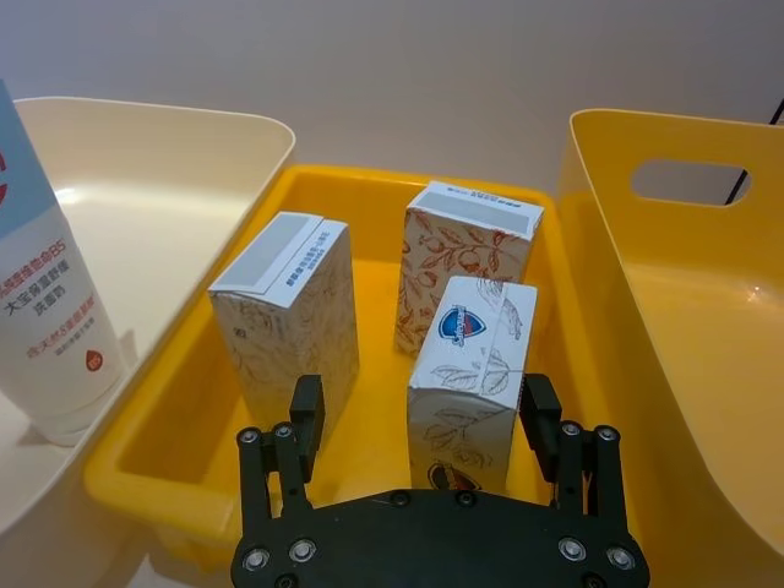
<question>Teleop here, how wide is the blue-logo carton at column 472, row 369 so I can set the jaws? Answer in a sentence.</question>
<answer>The span of the blue-logo carton at column 472, row 369 from edge to edge is 34 mm.</answer>
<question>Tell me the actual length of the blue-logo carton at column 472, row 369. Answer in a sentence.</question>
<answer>The longest measurement of the blue-logo carton at column 472, row 369 is around 71 mm.</answer>
